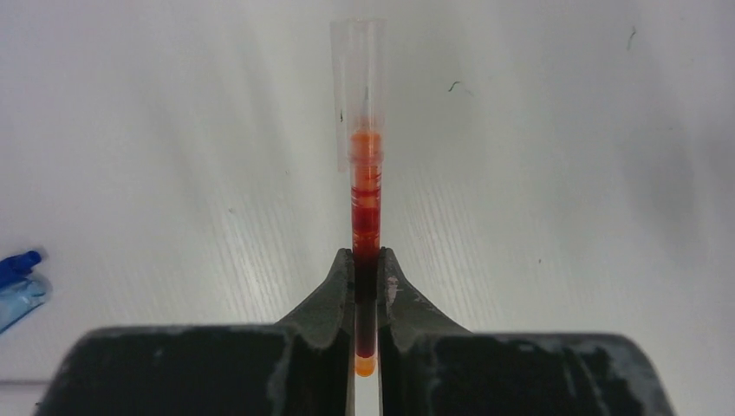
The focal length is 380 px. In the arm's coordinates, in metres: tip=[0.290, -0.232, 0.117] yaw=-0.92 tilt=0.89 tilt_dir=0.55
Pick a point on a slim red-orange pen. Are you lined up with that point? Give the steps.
Slim red-orange pen: at (367, 199)
Going straight down, the gripper lands at: (351, 236)
Offset right in the picture ≈ -0.004 m
Offset up in the picture ≈ 0.022 m
Picture right, in the arm's axes = (cos(yaw), sin(yaw)) = (cos(-0.92), sin(-0.92)) = (0.606, -0.796)
Picture up, in the arm's axes = (-sin(yaw), cos(yaw)) = (0.796, 0.606)
Move = offset right * picture right + offset up * picture up = -0.004 * (0.606, -0.796) + 0.022 * (0.796, 0.606) = (0.015, 0.017) m
Goal = tip + move = (0.290, -0.232) + (0.015, 0.017) = (0.305, -0.215) m
Length of the move = sqrt(0.015^2 + 0.017^2) = 0.023 m
Lined up (within 0.02 m)? 0.023 >= 0.02, so no
